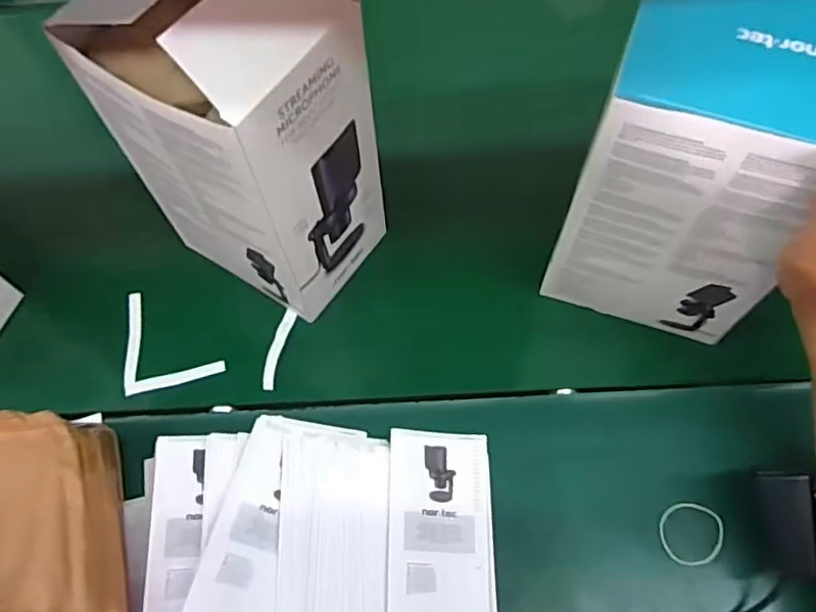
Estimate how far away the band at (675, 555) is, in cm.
45.5
